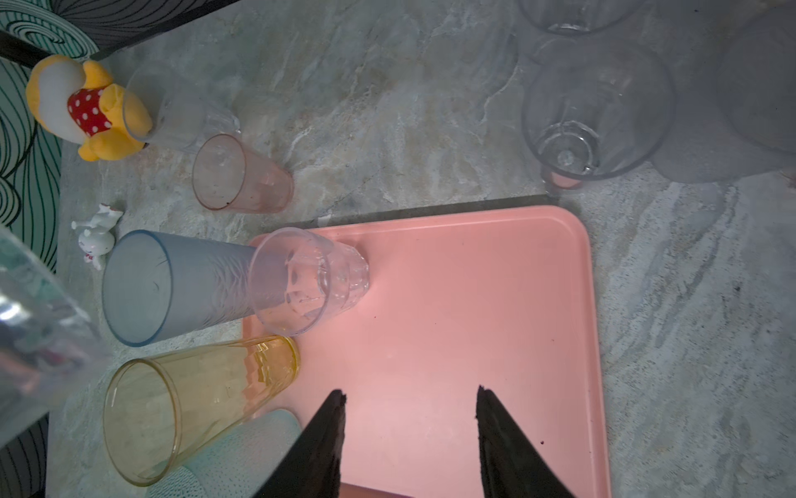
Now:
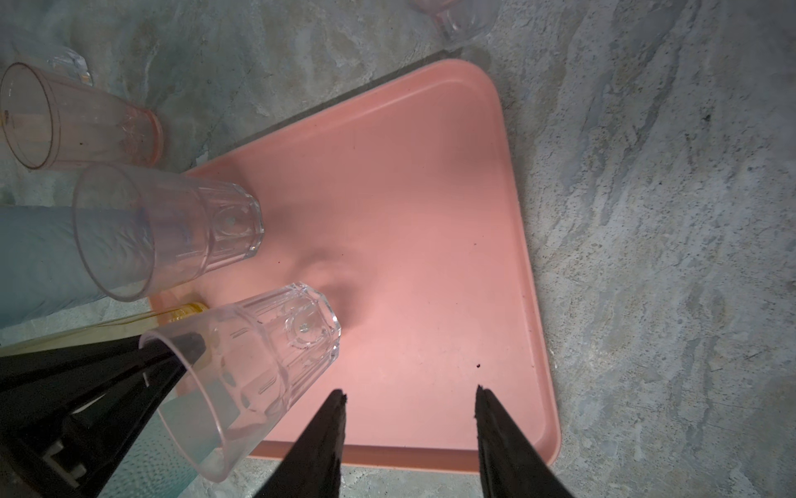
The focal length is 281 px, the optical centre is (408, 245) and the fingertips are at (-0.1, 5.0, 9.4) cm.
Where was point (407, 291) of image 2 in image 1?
[485, 365]
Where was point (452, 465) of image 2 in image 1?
out of view
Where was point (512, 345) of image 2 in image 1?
[574, 430]
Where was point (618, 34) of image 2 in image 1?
[676, 218]
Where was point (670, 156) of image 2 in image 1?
[711, 309]
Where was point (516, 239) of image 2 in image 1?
[590, 344]
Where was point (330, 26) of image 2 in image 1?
[459, 155]
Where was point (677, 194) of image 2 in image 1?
[714, 337]
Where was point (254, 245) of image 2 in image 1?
[357, 299]
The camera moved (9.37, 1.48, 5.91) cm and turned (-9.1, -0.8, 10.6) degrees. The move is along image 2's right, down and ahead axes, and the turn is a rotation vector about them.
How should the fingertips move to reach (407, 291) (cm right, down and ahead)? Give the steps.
Match in image 1: (485, 365)
Lens distortion: small
With the camera's turn undone = (485, 365) rotated by (9.1, 0.8, -10.6) degrees = (501, 300)
Shift in x = 501 − 407 = 94 px
Pixels from centre = 501 − 408 = 93 px
Depth = (focal length × move right − pixels from centre × move ahead) ÷ shift = (281 × 9.37 − 93 × 5.91) ÷ 94 = (2632.97 − 549.63) ÷ 94 = 2083.34 ÷ 94 = 22.2 cm
Right of the camera ≈ -0.1 cm
Down from the camera ≈ 3.4 cm
Offset = (right, down, depth) − fingertips = (-0.1, 3.4, 22.2) − (-0.1, 5.0, 9.4) = (0.0, -1.6, 12.8) cm
Between the fingers? no
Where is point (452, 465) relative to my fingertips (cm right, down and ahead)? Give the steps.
Match in image 1: out of view, so can't triangulate
Depth ≈ 21.6 cm
Right of the camera ≈ 3.4 cm
Down from the camera ≈ 15.9 cm
Offset = (right, down, depth) − fingertips = (3.4, 15.9, 21.6) − (-0.1, 5.0, 9.4) = (3.5, 10.9, 12.2) cm
Between the fingers? no
